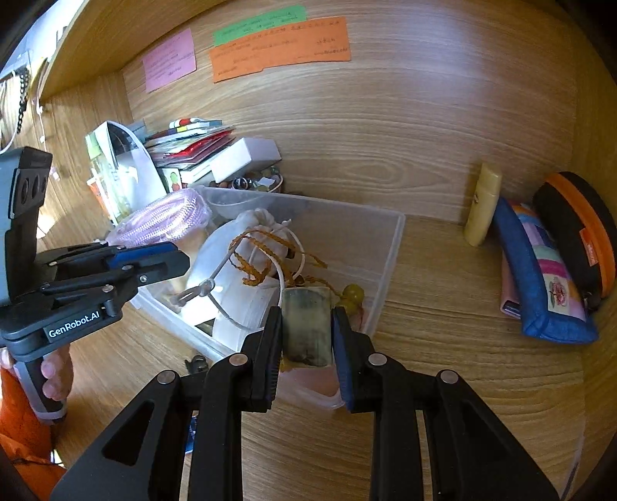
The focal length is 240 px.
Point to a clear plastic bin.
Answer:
(390, 247)

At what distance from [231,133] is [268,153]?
0.089m

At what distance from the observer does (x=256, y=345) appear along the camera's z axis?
87 mm

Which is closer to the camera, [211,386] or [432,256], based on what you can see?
[211,386]

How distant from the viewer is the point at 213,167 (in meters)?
0.294

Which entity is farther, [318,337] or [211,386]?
[318,337]

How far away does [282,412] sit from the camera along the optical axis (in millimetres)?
144

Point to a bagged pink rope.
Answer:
(170, 224)

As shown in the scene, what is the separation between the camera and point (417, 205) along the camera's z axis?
30.1 cm

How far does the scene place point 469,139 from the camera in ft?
0.697

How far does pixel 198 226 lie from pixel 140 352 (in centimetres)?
14.7

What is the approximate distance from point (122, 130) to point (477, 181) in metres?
0.462

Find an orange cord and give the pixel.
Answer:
[266,251]

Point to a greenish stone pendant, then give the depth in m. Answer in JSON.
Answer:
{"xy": [307, 328], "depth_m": 0.106}

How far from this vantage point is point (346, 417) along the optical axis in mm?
138

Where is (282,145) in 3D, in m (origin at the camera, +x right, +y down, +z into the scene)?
(-0.034, -0.159, 0.316)

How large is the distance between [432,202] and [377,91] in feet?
0.535

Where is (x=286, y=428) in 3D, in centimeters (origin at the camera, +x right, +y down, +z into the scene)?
(-1.4, 12.2, 13.5)

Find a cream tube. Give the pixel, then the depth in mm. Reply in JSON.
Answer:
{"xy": [482, 204], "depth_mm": 212}

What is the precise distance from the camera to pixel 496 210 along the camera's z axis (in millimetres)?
208

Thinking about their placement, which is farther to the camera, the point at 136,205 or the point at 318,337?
the point at 136,205

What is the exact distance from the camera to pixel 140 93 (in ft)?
1.014

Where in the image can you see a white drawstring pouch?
(221, 252)
